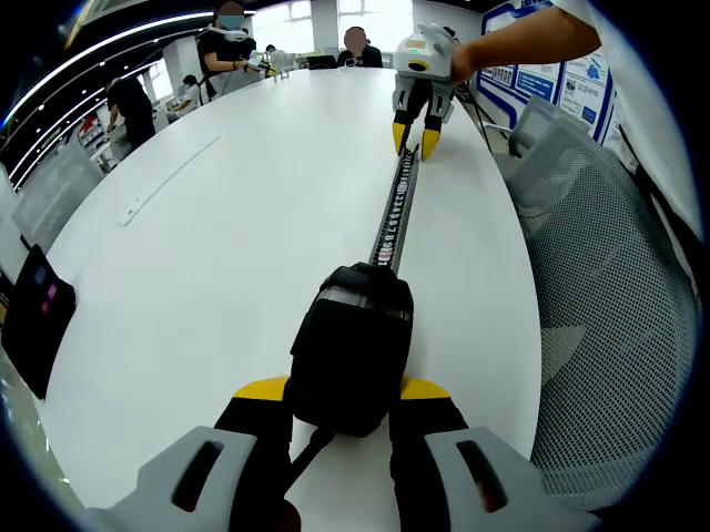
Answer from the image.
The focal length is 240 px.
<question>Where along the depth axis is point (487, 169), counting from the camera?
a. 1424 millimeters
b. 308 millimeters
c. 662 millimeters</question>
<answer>b. 308 millimeters</answer>
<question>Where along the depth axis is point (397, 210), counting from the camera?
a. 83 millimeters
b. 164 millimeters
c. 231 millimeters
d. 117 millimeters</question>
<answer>c. 231 millimeters</answer>
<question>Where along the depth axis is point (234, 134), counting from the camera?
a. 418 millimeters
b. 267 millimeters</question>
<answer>a. 418 millimeters</answer>
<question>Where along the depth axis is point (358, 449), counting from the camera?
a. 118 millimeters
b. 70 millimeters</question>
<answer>a. 118 millimeters</answer>
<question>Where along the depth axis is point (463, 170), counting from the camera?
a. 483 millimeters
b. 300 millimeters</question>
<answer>b. 300 millimeters</answer>
